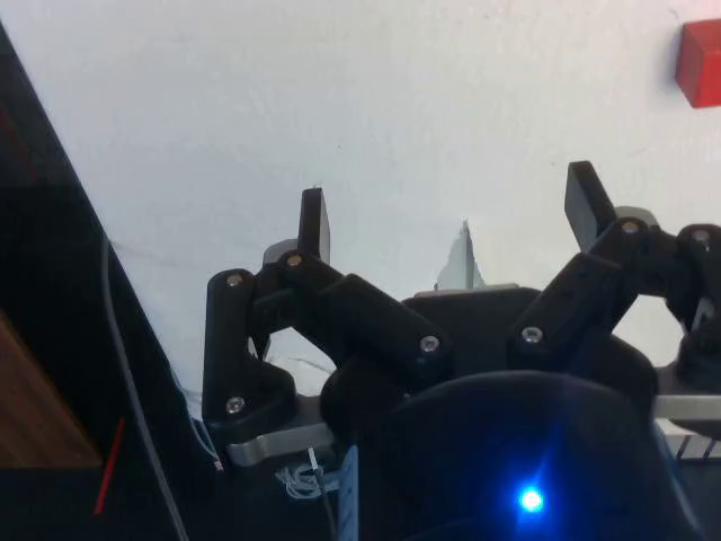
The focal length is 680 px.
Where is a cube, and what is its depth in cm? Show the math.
Pixel: (699, 62)
Opposite edges: (697, 21), (697, 107)
Size in pixels = 107 - 21 = 86 px
Physical size ≈ 6.6 cm
Depth = focal length * physical size / size in pixels = 680 * 6.6 / 86 = 52.2 cm
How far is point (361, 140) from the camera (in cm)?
63.1
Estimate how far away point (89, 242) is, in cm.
135.2
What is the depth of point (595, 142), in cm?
62.7
